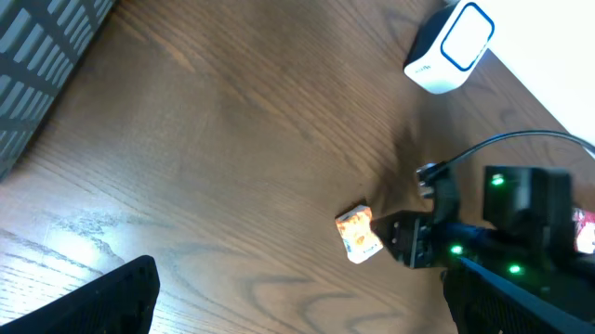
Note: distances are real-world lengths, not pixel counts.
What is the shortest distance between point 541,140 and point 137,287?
2.757ft

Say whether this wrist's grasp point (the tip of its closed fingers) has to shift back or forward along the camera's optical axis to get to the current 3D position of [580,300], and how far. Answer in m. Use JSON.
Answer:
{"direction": "forward", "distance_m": 0.130}

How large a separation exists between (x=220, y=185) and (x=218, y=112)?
0.310 ft

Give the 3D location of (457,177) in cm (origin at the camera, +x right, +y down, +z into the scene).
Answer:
(30.0, 1.9, 57.2)

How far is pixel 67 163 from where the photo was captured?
0.329 m

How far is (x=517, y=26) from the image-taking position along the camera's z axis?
1.724ft

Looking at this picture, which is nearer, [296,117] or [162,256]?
[162,256]

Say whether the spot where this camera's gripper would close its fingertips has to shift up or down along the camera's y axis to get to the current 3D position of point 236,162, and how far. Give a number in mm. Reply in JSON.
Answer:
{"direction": "up", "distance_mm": 40}

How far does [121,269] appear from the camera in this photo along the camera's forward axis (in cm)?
8.4

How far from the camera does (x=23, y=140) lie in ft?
0.881

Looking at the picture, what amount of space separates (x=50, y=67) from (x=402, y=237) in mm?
389

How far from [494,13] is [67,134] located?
2.192 feet

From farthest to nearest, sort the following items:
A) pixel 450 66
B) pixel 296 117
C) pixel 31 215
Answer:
pixel 450 66, pixel 296 117, pixel 31 215

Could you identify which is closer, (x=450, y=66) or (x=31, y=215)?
(x=31, y=215)

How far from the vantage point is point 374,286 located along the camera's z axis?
50.4 cm

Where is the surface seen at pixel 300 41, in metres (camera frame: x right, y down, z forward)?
(0.001, -0.182, 0.432)

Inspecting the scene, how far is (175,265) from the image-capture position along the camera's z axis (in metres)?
0.379

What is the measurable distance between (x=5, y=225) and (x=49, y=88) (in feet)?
0.554

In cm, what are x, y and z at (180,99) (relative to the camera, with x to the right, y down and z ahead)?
(-14.7, -8.4, 37.2)

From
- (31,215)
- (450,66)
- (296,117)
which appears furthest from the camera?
(450,66)

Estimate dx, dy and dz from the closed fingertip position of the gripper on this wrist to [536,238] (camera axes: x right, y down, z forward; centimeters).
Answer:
(21.7, 3.1, 17.7)

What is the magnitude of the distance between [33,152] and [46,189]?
0.135ft

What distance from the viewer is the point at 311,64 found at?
44.1cm

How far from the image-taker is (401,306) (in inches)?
20.91

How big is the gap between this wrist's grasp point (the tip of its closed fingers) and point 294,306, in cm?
39.3

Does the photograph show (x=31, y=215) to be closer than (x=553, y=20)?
Yes

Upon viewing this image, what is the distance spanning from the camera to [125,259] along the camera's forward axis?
356mm
